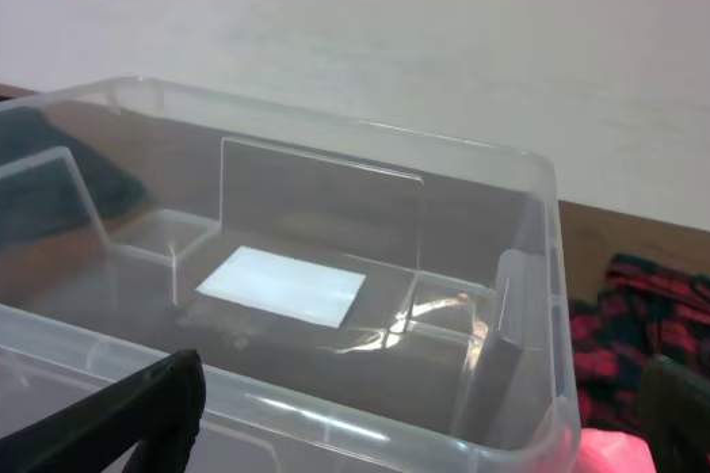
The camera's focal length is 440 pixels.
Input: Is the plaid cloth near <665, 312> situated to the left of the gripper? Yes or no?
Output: No.
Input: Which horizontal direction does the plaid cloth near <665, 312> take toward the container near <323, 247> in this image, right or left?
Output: Left.
